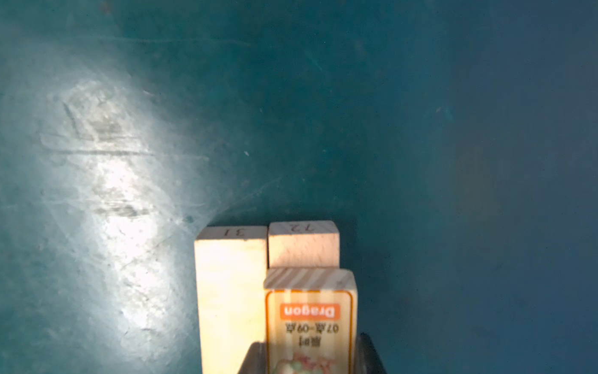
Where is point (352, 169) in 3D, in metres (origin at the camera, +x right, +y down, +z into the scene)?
(0.021, -0.007, 0.113)

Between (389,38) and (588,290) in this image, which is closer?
(389,38)

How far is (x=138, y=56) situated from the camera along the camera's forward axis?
0.338 ft

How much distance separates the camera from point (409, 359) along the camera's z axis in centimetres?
12.7

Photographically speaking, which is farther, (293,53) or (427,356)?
(427,356)

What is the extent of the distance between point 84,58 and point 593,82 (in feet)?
0.623

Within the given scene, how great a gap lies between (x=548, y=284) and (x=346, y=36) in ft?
0.423

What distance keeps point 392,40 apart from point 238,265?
9.4 cm

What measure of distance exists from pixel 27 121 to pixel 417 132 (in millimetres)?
146

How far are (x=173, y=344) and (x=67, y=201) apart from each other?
69 mm

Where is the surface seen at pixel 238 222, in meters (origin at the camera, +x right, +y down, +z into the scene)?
(-0.024, 0.013, 0.114)

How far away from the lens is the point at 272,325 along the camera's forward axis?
0.084 metres

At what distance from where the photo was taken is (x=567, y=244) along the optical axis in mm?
122

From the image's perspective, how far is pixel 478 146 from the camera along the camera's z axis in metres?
0.114

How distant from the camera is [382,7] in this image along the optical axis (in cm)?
10.4

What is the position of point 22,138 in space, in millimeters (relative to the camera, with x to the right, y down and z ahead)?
(-103, -17, 105)

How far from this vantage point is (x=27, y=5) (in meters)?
0.099

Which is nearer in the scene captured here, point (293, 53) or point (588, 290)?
point (293, 53)

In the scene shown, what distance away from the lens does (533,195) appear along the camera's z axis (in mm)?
118

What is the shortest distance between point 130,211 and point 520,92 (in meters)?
0.156

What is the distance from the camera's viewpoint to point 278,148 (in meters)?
0.110
